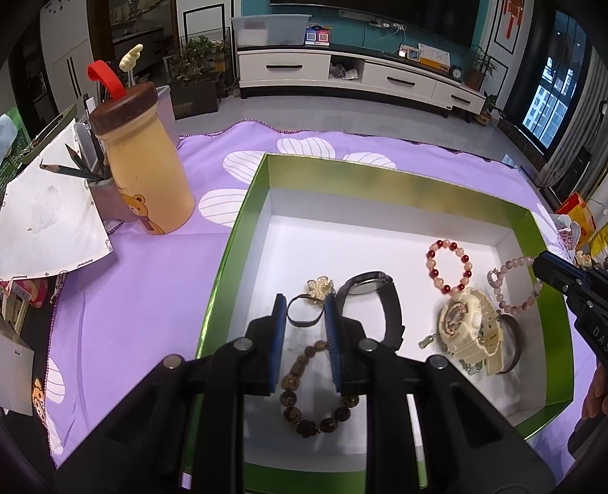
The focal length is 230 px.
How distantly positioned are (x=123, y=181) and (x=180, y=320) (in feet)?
0.419

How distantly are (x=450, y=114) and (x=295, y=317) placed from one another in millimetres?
2361

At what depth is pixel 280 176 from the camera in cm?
18.1

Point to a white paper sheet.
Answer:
[46, 217]

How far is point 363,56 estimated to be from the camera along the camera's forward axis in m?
1.163

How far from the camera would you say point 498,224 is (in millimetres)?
185

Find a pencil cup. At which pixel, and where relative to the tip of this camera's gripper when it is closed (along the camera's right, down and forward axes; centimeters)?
(108,198), offset (-20.1, -7.9, 4.5)

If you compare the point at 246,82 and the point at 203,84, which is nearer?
the point at 203,84

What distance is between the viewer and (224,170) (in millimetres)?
265

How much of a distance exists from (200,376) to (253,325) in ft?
0.110

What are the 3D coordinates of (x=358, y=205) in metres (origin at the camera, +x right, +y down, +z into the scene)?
(0.048, -0.031, 0.198)

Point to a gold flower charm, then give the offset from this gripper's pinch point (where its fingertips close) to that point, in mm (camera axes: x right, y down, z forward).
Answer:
(319, 287), offset (12, 1, 46)

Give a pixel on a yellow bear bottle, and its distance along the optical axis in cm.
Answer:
(144,167), 15.2 cm

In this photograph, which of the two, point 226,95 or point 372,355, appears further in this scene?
point 226,95

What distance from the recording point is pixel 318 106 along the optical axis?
1348 millimetres

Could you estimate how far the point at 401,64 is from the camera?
3.877 feet

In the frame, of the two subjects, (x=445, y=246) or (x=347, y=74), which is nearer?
(x=445, y=246)

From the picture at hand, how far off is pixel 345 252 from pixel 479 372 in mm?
173

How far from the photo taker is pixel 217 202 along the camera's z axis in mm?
234

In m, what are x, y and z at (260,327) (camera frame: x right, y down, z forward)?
(-0.018, 0.037, 0.094)

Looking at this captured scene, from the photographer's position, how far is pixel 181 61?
1.081m

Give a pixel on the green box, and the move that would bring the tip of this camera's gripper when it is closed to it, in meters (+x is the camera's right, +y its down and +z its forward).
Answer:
[380, 179], offset (0.060, -0.083, 0.041)

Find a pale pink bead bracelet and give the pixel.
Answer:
(513, 283)
